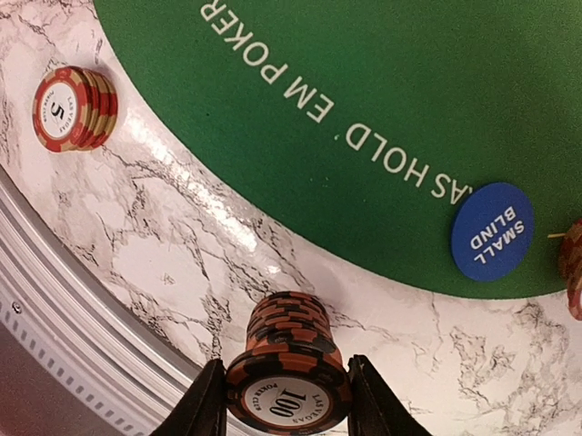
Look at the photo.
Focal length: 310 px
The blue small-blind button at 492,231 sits 12.2 centimetres from the camera.
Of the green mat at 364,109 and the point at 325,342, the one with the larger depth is the green mat at 364,109.
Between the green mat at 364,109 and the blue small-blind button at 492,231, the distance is 8.1 centimetres.
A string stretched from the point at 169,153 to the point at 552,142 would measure 18.4 centimetres.
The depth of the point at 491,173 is 11.9 centimetres.
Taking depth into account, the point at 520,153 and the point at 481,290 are 7.0 centimetres apart.
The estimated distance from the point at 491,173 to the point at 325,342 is 10.3 centimetres.
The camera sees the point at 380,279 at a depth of 14.0 centimetres.
